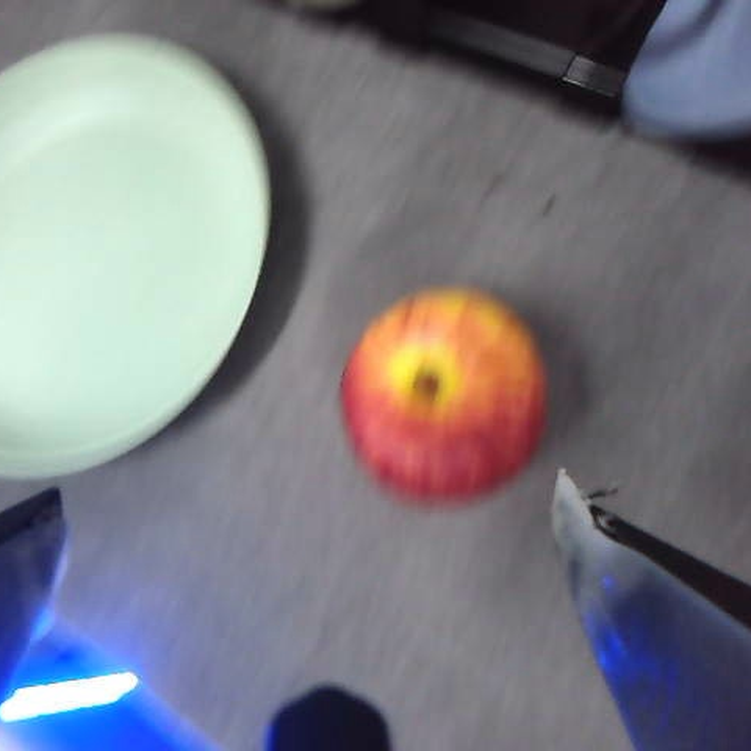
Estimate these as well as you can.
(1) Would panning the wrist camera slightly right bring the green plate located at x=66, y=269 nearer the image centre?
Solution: no
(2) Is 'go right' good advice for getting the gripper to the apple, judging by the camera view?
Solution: yes
